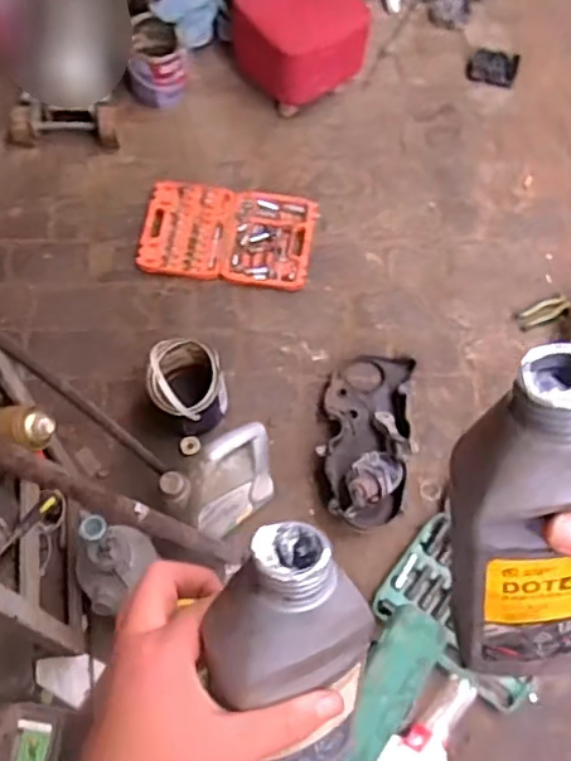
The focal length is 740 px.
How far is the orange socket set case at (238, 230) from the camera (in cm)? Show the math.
Opposite edges: (143, 224), (312, 245)
Actual size ≈ 38.1 cm
Size in pixels = √((312 - 143)² + (245 - 224)²) = 170 px
Distance = focal length · actual size / size in pixels = 740 · 38.1 / 170 = 165.8 cm
